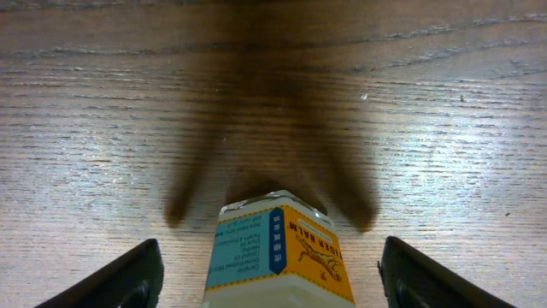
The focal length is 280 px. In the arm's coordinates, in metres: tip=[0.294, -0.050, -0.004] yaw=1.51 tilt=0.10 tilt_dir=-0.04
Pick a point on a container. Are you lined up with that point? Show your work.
Container: pixel (278, 269)
Spot straight below the gripper: (271, 233)
Error right in the picture ≈ 0.002 m
Error up in the picture ≈ 0.021 m, after correcting for the viewing angle (in raw pixels, the point is below the landing spot)
Picture right, in the arm's axes = (cos(yaw), sin(yaw)) = (cos(1.51), sin(1.51)) = (0.061, 0.998)
Picture up, in the arm's axes = (-sin(yaw), cos(yaw)) = (-0.998, 0.061)
Move = error right × picture right + error up × picture up = 0.002 × (0.061, 0.998) + 0.021 × (-0.998, 0.061) = (-0.021, 0.003) m
Goal = tip + move = (0.294, -0.050) + (-0.021, 0.003) = (0.273, -0.047) m
Distance to move = √((-0.021)² + 0.003²) = 0.021 m
Lined up (within 0.02 m)? 0.021 ≥ 0.02, so no
